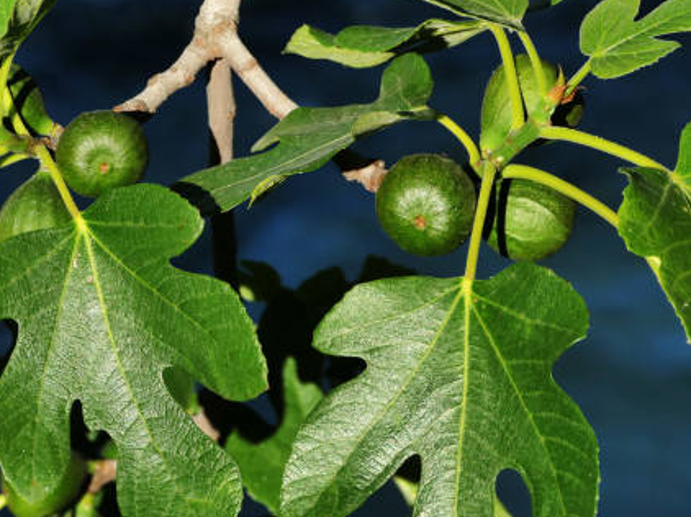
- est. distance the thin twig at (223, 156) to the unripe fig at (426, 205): 5.0 inches.
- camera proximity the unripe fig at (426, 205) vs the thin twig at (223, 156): The unripe fig.
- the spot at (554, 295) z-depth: 22.6 inches.
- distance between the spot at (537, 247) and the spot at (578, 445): 3.7 inches.
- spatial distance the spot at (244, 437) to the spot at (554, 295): 8.5 inches.
